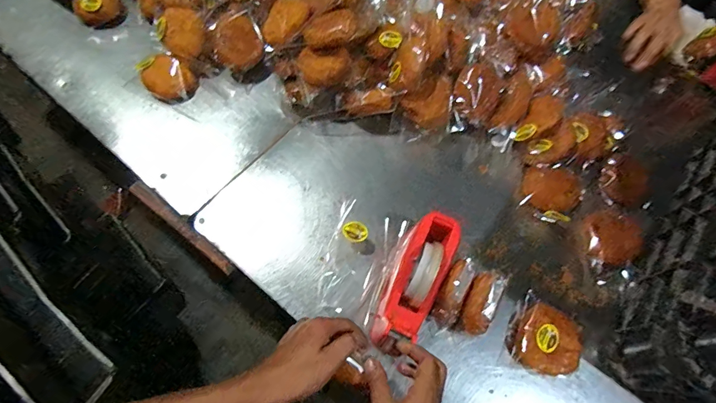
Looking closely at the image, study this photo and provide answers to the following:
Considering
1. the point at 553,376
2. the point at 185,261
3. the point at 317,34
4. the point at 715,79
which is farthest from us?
the point at 185,261

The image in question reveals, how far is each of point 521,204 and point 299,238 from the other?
39.4cm

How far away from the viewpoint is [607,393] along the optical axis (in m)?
0.59

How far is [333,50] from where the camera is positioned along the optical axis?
67.1cm

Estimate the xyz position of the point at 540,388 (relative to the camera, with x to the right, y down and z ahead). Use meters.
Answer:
(0.273, 0.281, 0.599)

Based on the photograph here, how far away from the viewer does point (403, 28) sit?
0.74 metres

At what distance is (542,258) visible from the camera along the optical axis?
67.4 cm

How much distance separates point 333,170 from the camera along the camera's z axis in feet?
2.32

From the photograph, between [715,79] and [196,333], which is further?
[196,333]

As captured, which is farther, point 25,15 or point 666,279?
point 25,15

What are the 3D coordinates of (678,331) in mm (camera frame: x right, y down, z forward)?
(398, 161, 495)

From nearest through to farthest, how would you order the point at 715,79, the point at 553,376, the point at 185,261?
the point at 553,376
the point at 715,79
the point at 185,261

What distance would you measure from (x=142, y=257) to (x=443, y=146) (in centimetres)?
94.5

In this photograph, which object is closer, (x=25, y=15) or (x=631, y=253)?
(x=631, y=253)

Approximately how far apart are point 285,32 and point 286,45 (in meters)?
0.02

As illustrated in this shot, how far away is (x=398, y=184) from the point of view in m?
0.70

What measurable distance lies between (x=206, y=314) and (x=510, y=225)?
1004 millimetres

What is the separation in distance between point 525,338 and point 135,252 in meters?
1.06

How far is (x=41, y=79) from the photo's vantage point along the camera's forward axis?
76.8cm

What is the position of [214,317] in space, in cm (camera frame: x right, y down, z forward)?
(-46.2, 37.5, 128.2)

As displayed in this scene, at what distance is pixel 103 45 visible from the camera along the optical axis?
809 mm

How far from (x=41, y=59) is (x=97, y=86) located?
5.94 inches

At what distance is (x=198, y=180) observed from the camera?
2.288 feet
